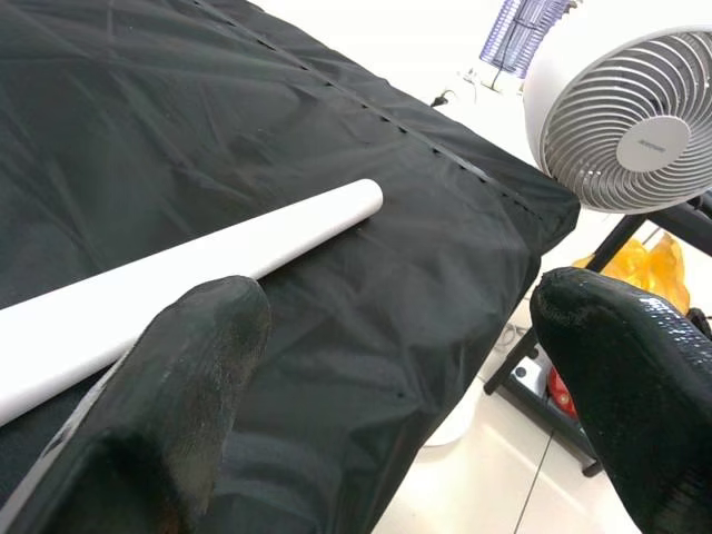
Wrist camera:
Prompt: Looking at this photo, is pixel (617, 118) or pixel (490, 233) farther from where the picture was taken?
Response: pixel (617, 118)

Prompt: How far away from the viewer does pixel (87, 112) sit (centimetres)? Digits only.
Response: 29.5

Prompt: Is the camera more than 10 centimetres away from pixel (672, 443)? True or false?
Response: False

